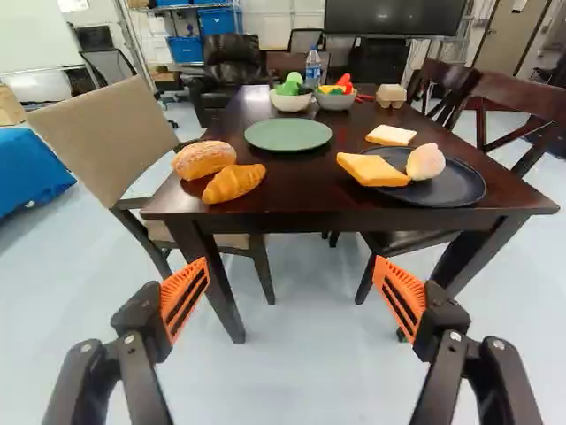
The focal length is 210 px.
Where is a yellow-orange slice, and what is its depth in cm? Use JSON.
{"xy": [371, 169], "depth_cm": 41.5}
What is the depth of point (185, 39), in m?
2.842
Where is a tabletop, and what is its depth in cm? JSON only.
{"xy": [309, 181], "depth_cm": 44.8}
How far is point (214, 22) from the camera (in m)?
2.611
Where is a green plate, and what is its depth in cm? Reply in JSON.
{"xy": [289, 135], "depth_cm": 62.6}
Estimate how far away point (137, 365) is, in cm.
9.4
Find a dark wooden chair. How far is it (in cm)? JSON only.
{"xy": [508, 101], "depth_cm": 68.3}
